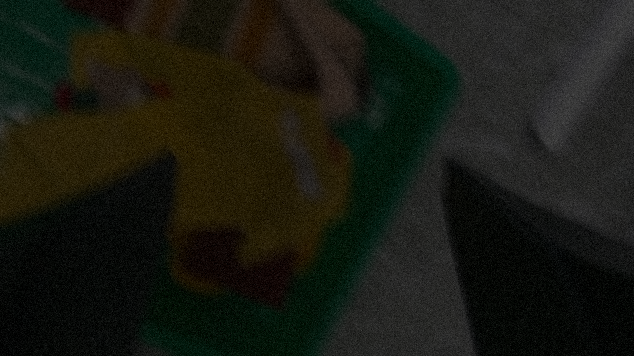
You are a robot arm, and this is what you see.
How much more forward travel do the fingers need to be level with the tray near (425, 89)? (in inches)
approx. 6.0 inches
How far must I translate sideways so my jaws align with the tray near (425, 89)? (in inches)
2.9 inches to the right
